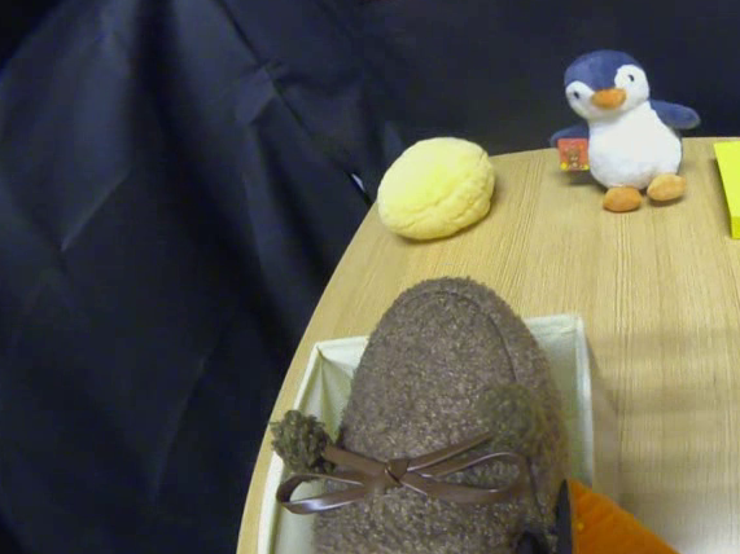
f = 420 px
(1) Could you estimate how far the fuzzy brown shoe at (439, 413) is from the camera? In cm, please.
Solution: 12.6
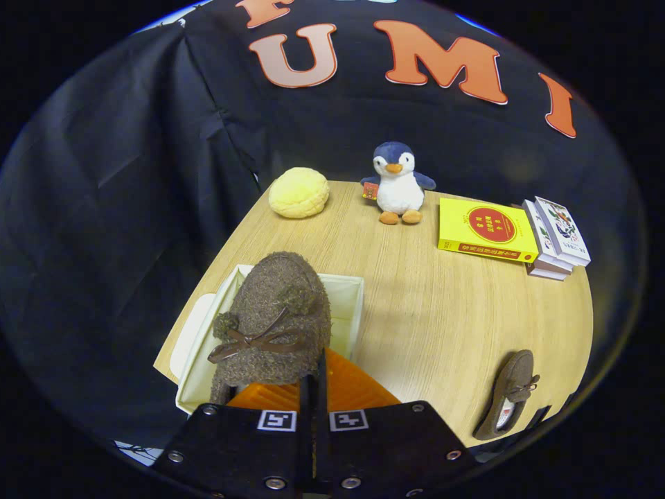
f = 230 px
(2) Could you estimate how far the yellow bun-shaped cushion at (298, 192) is from the camera? In cm, please.
Solution: 56.0
